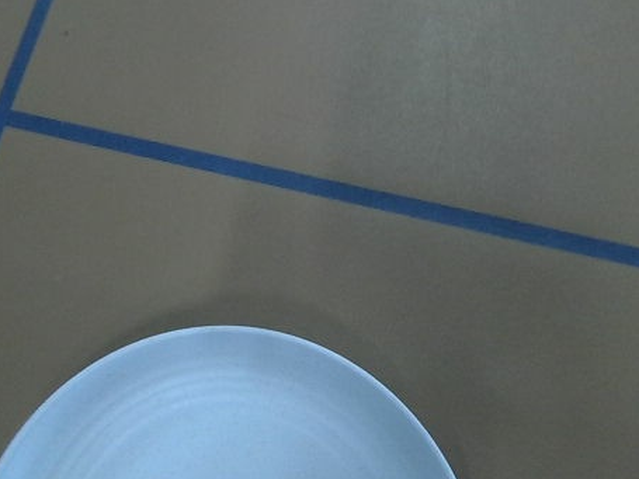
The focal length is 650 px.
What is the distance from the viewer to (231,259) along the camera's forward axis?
0.336 meters

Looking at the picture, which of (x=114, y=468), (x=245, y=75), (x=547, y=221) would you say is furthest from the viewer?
(x=245, y=75)

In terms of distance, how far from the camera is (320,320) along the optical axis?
1.075ft

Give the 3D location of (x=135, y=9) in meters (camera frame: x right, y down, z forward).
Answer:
(-0.105, -0.131, 0.369)

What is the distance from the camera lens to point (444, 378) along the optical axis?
319 millimetres

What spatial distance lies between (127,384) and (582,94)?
274mm

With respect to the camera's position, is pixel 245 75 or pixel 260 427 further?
pixel 245 75

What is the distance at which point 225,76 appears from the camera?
1.172 ft

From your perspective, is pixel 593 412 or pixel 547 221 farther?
pixel 547 221

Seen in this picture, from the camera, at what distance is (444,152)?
0.342 m

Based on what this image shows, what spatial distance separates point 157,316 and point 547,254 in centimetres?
20.0

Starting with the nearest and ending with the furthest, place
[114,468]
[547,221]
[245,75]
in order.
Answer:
[114,468]
[547,221]
[245,75]

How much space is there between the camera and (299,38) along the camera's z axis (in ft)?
1.180

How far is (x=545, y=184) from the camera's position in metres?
0.336

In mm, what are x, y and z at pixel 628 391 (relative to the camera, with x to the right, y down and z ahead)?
(148, 73, 313)

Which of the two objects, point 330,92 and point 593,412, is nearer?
point 593,412

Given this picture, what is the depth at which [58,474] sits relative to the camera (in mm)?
303

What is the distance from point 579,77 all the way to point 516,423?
0.182 meters

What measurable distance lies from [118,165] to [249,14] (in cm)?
11.1

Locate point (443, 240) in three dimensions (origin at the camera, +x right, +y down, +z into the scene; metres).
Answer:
(0.063, 0.001, 0.332)

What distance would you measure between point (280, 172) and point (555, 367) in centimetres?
16.9

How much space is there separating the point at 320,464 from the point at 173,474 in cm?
7.1

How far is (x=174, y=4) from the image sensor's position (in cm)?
36.8
